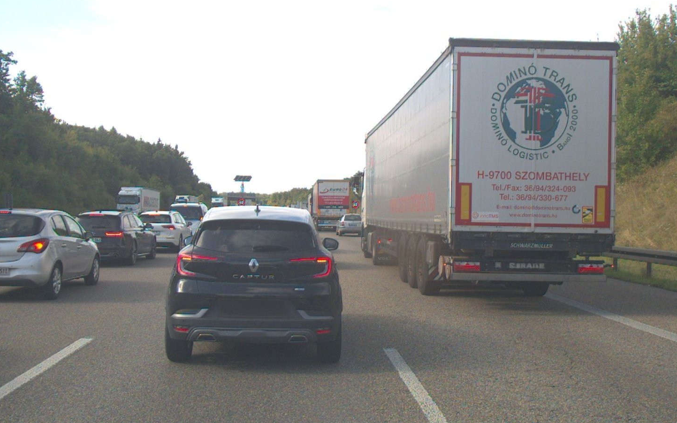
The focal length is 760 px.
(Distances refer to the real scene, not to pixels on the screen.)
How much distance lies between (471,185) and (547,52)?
7.26 feet

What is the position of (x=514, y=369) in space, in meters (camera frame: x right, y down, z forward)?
(1.76, 1.51, 7.66)

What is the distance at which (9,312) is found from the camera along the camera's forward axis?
1126cm

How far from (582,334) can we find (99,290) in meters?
9.12

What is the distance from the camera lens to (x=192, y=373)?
7.05 meters

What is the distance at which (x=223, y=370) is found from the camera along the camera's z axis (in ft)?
23.9

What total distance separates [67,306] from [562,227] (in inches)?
304

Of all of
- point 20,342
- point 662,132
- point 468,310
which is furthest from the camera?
point 662,132

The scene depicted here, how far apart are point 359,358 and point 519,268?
14.9 feet

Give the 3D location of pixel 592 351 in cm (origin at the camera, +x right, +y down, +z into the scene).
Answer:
(288, 151, 868)

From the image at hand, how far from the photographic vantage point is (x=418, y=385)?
22.5 ft

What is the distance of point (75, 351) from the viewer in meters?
8.09

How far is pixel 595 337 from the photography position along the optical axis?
9607mm

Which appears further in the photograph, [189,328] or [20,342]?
[20,342]

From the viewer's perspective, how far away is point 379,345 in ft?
29.4

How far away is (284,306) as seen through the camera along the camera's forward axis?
7.12m

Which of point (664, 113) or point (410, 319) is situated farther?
point (664, 113)

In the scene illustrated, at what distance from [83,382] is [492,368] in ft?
12.9

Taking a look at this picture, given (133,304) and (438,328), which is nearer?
(438,328)

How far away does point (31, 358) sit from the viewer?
7693 millimetres

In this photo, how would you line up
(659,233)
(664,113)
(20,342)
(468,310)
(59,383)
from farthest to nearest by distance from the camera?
(664,113) > (659,233) > (468,310) > (20,342) > (59,383)

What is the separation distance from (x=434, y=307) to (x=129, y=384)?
682cm

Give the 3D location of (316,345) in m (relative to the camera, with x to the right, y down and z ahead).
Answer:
(-0.21, 1.23, 7.29)
